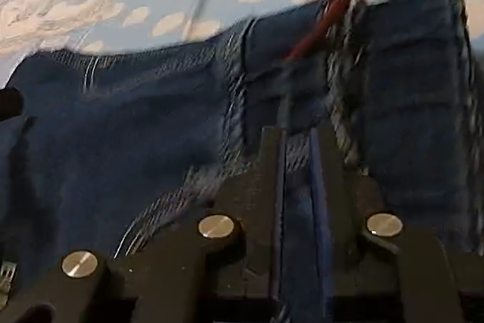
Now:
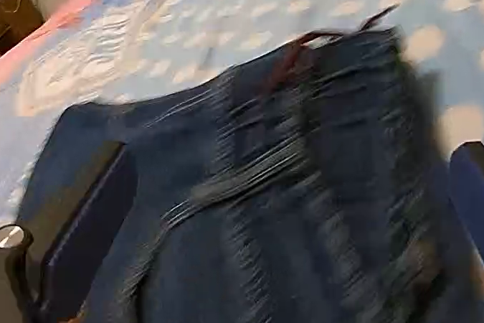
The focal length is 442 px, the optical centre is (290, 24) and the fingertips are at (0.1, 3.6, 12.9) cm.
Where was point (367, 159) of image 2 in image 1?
[433, 158]
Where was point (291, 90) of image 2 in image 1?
[324, 58]
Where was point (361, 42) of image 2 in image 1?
[422, 6]
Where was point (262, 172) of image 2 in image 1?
[287, 164]
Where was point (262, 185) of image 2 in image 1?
[287, 182]
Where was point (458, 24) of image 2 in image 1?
out of view
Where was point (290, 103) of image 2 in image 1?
[325, 74]
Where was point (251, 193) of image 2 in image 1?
[272, 191]
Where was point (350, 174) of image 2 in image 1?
[409, 175]
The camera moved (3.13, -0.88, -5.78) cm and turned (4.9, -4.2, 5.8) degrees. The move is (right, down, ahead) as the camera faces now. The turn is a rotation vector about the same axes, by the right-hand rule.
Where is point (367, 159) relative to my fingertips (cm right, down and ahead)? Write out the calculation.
Match in image 1: (433, 158)
Lens distortion: large, but it has little effect on this depth
Corrected for the turn = (433, 158) rotated by (-4.9, 4.2, -5.8) degrees = (490, 187)
Parallax in x = 490 − 367 = 123 px
Pixels from centre = 490 − 290 = 200 px
Depth = (focal length × move right − pixels from centre × move ahead) / parallax = (442 × 3.13 − 200 × (-5.78)) / 123 = (1383.46 − (-1156)) / 123 = 2539.46 / 123 = 20.6 cm
Right of the camera ≈ 3.8 cm
Down from the camera ≈ 6.6 cm
From the fingertips = (right, down, depth) − fingertips = (3.8, 6.6, 20.6) − (0.1, 3.6, 12.9) = (3.7, 3.0, 7.7) cm
Between the fingers? no
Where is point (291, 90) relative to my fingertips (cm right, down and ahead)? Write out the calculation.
Match in image 1: (324, 58)
Lens distortion: small
Corrected for the turn = (324, 58) rotated by (-4.9, 4.2, -5.8) degrees = (363, 91)
Parallax in x = 363 − 291 = 72 px
Pixels from centre = 363 − 290 = 73 px
Depth = (focal length × move right − pixels from centre × move ahead) / parallax = (442 × 3.13 − 73 × (-5.78)) / 72 = (1383.46 − (-421.94)) / 72 = 1805.4 / 72 = 25.1 cm
Right of the camera = (x − centre x) × depth / focal length = (291 − 290) × 25.1 / 442 = 0.1 cm
Down from the camera = (y − centre y) × depth / focal length = (90 − 24) × 25.1 / 442 = 3.7 cm
From the fingertips = (right, down, depth) − fingertips = (0.1, 3.7, 25.1) − (0.1, 3.6, 12.9) = (0.0, 0.1, 12.2) cm
Between the fingers? no
